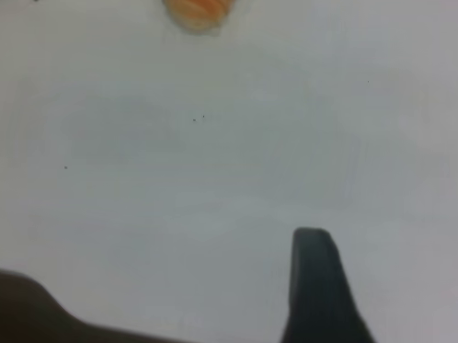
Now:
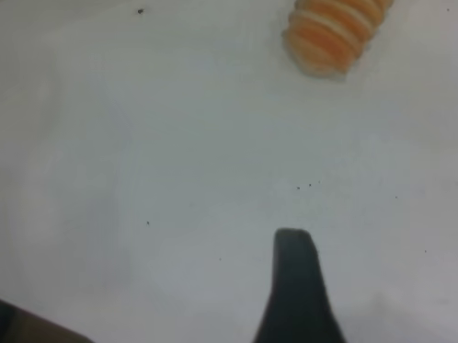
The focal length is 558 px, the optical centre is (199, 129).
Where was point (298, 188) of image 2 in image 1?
[194, 120]
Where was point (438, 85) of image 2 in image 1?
[292, 29]
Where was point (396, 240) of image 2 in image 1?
[279, 147]
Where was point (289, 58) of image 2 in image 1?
[172, 22]
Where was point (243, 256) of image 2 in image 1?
[155, 180]
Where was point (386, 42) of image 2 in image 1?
[248, 3]
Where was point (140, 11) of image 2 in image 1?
out of view
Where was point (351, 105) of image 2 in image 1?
[228, 52]
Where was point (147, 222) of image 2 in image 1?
[67, 168]
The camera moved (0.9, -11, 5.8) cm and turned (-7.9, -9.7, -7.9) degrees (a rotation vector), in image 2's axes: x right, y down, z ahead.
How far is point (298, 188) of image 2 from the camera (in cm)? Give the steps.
In image 1: (194, 120)
Lens distortion: small
Without the rotation = (194, 120) rotated by (7.9, 9.7, 7.9) degrees = (296, 48)
Shift in y = 48 − 188 = -140 px
Pixels from centre = 48 − 129 = -81 px
Depth = (focal length × move down − pixels from centre × move ahead) ÷ shift = (558 × (-11) − (-81) × 5.8) ÷ (-140) = (-6138 − (-469.8)) ÷ (-140) = -5668.2 ÷ (-140) = 40.5 cm
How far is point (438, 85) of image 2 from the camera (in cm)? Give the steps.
In image 1: (292, 29)
Lens distortion: small
Without the rotation = (292, 29) rotated by (7.9, 9.7, 7.9) degrees = (418, -38)
Shift in y = -38 − 85 = -123 px
Pixels from centre = -38 − 129 = -167 px
Depth = (focal length × move down − pixels from centre × move ahead) ÷ shift = (558 × (-11) − (-167) × 5.8) ÷ (-123) = (-6138 − (-968.6)) ÷ (-123) = -5169.4 ÷ (-123) = 42.0 cm
